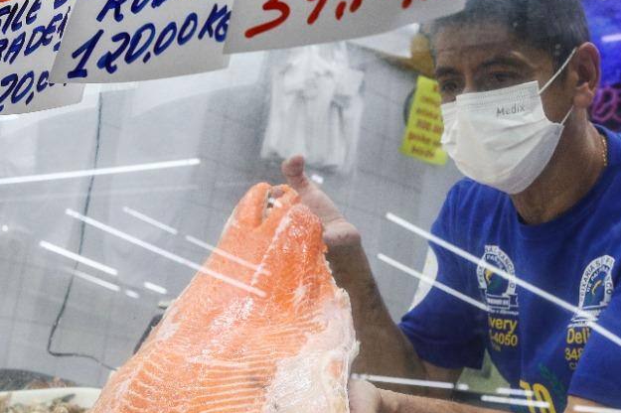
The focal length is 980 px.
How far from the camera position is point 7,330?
2.08 metres

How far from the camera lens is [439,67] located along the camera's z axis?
1378 millimetres

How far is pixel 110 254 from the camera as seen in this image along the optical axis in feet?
6.11

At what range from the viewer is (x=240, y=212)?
1662 millimetres

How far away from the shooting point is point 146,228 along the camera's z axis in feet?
5.90

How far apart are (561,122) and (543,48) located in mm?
106

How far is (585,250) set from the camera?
130 centimetres

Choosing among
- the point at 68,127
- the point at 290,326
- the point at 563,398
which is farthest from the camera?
the point at 68,127

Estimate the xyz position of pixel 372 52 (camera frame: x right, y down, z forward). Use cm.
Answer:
(10, -25, 155)

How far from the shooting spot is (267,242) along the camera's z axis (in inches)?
63.6

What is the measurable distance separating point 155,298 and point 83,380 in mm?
282

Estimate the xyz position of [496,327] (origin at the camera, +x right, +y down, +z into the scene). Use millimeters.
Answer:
(266, 173, 1386)

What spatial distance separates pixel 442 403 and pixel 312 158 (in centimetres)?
45

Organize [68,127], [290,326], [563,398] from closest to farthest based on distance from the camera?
1. [563,398]
2. [290,326]
3. [68,127]

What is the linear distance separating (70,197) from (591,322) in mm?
1125

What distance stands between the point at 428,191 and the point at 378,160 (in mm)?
106

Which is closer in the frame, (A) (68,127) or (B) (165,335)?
(B) (165,335)

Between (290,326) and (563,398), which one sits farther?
(290,326)

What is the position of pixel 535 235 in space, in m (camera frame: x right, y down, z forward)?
(0.31, 0.04, 1.35)

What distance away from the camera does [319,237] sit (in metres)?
1.58

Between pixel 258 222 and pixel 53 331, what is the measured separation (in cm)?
57

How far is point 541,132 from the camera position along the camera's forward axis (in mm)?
1311

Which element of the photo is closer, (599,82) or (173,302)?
(599,82)
